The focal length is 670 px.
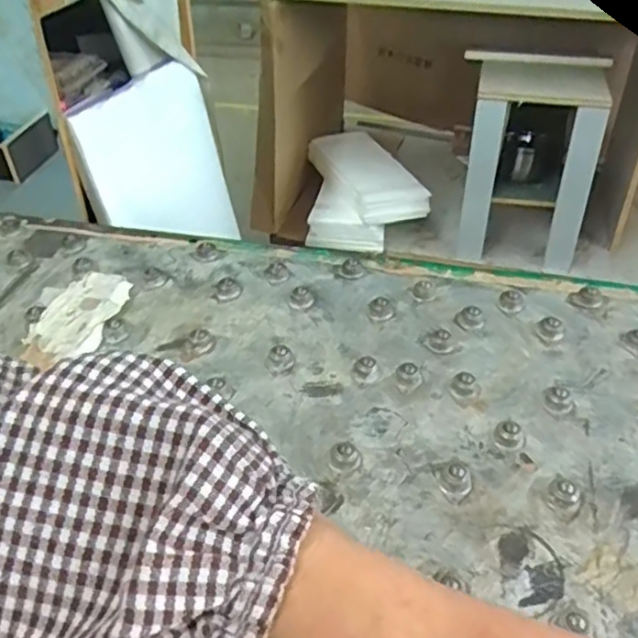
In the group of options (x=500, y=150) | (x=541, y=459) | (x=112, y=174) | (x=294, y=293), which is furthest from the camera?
(x=500, y=150)

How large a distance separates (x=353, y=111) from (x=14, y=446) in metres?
2.552

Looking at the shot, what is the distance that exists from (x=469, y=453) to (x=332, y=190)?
56.74 inches

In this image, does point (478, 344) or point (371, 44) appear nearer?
point (478, 344)

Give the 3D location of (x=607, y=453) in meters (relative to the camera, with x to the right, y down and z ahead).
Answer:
(0.276, 0.128, 0.639)

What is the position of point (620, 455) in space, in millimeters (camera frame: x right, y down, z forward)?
(287, 130, 636)

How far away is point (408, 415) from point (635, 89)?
1689 mm

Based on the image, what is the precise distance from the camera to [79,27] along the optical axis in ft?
3.558

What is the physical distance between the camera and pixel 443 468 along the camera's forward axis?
625 millimetres

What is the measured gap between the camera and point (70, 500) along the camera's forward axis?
0.163 metres

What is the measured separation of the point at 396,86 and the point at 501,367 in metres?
1.948

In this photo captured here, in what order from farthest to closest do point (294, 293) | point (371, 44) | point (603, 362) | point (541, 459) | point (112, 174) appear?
point (371, 44) > point (112, 174) > point (294, 293) > point (603, 362) > point (541, 459)

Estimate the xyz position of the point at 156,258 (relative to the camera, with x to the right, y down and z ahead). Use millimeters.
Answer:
(-218, -82, 896)

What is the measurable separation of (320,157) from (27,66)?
1.155 meters

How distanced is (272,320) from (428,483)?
29.3 centimetres

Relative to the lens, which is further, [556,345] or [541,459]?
[556,345]

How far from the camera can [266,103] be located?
1817 millimetres

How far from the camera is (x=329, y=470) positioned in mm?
634

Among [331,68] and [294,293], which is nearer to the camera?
[294,293]

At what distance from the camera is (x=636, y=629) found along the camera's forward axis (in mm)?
511

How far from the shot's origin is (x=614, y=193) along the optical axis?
2.042m

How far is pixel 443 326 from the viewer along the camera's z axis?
78.7 cm

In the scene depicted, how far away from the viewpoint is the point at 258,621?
6.22 inches
